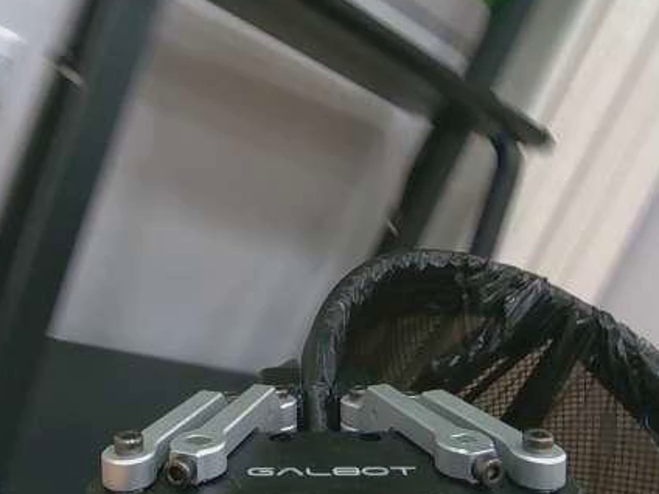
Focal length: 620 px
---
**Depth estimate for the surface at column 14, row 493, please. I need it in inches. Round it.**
20

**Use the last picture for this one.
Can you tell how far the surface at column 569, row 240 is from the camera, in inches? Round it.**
41

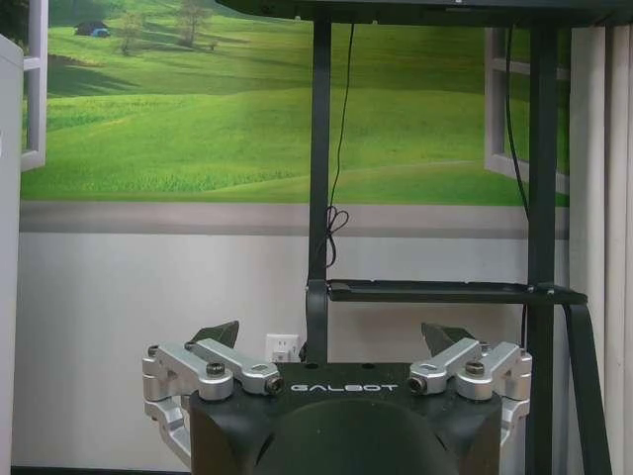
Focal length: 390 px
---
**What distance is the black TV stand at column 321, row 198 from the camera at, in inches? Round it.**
33

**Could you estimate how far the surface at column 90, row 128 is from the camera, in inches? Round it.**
40

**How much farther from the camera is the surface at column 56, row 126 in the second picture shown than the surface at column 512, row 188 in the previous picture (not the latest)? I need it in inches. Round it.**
8

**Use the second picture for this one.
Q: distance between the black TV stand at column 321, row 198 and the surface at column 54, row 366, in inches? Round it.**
33

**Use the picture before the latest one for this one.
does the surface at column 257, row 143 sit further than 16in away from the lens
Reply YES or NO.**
YES.

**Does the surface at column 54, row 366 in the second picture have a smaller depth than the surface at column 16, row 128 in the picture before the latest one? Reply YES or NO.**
NO.

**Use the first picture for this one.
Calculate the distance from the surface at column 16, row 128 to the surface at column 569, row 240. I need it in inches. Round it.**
34

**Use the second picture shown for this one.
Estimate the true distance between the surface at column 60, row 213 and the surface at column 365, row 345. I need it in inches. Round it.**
34

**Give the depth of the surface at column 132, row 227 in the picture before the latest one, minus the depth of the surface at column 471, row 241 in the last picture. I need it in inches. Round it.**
-6

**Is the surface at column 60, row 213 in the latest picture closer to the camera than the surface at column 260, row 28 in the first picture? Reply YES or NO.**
NO.

